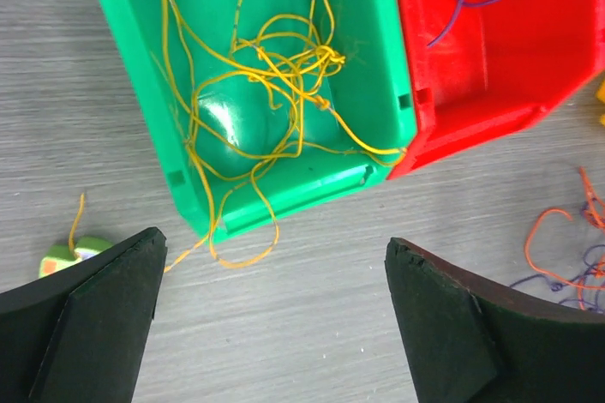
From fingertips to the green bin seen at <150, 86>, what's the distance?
8.0 cm
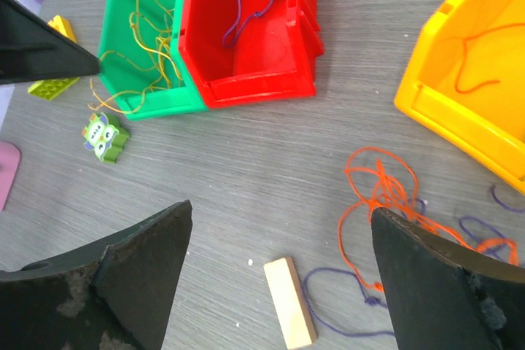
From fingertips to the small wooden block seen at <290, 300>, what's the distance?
15.9 cm
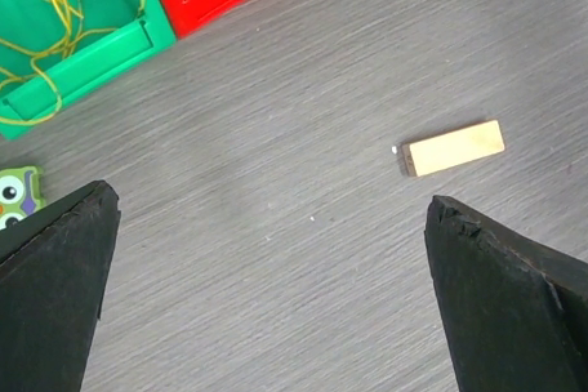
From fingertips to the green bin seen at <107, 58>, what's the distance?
22.7 cm
